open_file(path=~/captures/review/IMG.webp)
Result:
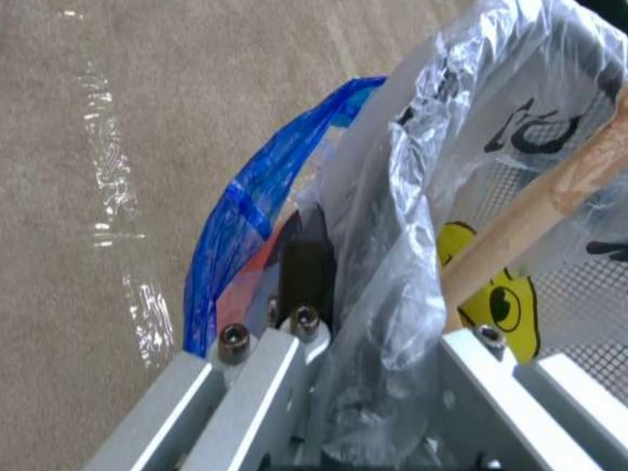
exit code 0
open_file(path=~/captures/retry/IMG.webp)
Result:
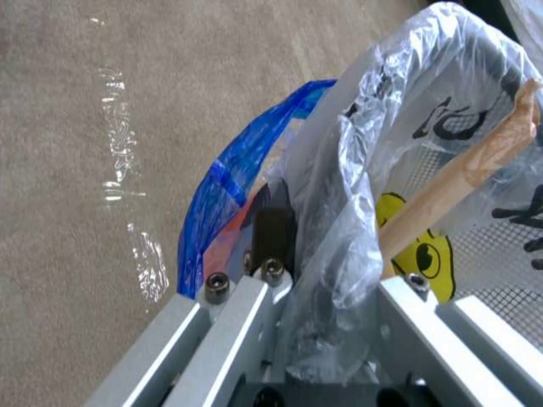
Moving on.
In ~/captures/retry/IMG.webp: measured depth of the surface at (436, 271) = 24 centimetres
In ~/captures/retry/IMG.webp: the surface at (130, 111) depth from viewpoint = 48 centimetres
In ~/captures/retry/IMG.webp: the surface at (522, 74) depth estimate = 17 centimetres
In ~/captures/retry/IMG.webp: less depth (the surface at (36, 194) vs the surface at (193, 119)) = the surface at (36, 194)
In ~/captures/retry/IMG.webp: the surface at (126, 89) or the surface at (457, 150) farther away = the surface at (126, 89)
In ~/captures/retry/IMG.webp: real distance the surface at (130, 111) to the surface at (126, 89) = 3 centimetres
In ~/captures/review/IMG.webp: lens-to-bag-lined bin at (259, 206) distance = 18 centimetres
